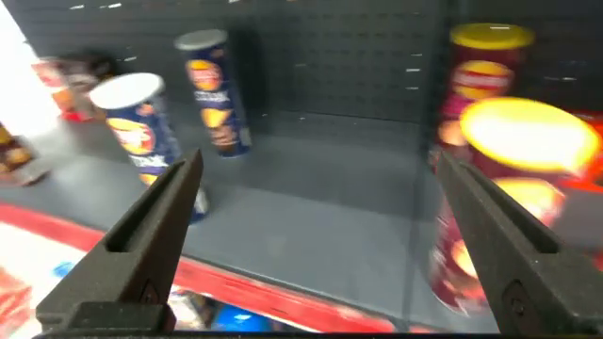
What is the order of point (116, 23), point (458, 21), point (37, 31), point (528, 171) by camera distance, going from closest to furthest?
1. point (528, 171)
2. point (458, 21)
3. point (116, 23)
4. point (37, 31)

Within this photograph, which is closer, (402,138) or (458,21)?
(458,21)

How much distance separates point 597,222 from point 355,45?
39.5 cm

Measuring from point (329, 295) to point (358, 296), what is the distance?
0.032m

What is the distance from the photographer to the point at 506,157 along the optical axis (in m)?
0.196

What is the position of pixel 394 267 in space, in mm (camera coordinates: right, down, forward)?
(110, 117, 360)

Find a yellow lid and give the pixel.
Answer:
(530, 136)

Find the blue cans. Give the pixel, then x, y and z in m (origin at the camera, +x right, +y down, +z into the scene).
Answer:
(146, 137), at (-0.170, -0.035, 0.339)

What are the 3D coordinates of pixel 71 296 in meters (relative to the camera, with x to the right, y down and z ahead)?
(-0.049, 0.027, 0.065)

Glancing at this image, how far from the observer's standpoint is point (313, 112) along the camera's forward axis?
61.0 centimetres

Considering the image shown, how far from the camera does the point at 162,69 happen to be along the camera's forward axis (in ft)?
2.131

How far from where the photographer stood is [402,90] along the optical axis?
516 millimetres

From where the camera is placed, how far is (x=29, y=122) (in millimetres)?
755

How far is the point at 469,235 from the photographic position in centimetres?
10.1

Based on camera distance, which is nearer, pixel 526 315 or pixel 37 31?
pixel 526 315

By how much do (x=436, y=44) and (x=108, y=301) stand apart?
1.659 feet

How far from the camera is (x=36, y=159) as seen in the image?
0.581 meters

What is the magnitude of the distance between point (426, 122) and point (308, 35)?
0.250 m

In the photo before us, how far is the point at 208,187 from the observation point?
505mm
